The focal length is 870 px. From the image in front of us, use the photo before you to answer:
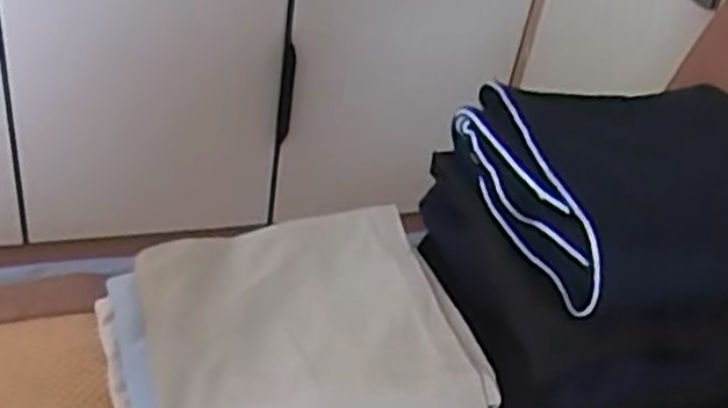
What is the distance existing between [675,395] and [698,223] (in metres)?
0.126

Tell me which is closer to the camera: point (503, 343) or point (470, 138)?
point (503, 343)

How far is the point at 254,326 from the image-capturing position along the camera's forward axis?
611 mm

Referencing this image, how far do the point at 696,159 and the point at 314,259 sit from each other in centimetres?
29.9

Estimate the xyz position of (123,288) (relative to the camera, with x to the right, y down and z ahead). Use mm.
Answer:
(-190, 68, 678)

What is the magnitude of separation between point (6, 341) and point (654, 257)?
48.3 cm

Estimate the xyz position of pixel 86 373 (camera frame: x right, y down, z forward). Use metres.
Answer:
(-0.210, 0.129, 0.642)

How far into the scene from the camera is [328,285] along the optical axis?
653mm

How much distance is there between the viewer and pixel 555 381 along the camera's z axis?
1.864 feet

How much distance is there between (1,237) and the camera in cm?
137.1

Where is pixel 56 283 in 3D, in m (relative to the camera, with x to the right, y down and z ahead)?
(-0.257, 0.067, 0.715)

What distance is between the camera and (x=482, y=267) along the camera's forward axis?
0.661 meters

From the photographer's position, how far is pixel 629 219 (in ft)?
2.010

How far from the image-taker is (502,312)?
623 millimetres

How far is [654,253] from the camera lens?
1.941ft

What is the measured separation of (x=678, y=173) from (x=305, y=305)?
0.292 meters

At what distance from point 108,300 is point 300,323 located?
17.1cm

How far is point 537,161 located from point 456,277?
0.110 meters

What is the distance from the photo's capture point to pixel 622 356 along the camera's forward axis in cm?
57.0
